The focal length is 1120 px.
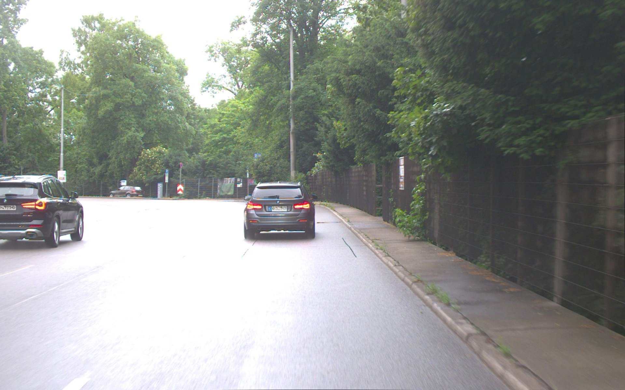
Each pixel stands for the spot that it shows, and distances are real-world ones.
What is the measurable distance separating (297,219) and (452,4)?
15544mm

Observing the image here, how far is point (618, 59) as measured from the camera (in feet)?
40.9

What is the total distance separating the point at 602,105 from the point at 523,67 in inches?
37.1

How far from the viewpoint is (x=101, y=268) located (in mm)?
19113

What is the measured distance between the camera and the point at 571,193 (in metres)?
12.0

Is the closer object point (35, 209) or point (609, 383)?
point (609, 383)

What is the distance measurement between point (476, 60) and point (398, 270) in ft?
21.7

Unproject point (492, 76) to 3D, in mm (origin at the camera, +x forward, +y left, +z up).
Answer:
(14477, -2365, 1484)

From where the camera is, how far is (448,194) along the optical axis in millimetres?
21986

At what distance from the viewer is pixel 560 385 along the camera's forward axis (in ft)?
24.8

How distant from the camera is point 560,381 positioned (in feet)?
25.2

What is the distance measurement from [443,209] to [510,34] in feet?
37.9

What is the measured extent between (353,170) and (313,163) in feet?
52.1

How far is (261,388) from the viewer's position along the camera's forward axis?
816 cm

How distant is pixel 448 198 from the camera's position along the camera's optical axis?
21.9 metres

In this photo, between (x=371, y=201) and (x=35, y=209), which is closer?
(x=35, y=209)

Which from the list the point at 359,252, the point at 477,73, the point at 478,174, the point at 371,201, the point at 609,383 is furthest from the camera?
the point at 371,201

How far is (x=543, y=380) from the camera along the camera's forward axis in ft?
25.7

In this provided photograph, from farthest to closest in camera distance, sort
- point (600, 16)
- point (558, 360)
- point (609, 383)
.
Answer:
1. point (600, 16)
2. point (558, 360)
3. point (609, 383)

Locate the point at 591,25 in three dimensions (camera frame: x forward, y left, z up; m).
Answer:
(11.27, -2.84, 1.67)

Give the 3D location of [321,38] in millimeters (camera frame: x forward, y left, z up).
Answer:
(78741, -784, 10746)

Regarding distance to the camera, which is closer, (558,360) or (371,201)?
(558,360)

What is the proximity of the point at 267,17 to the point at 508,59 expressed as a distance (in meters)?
64.3
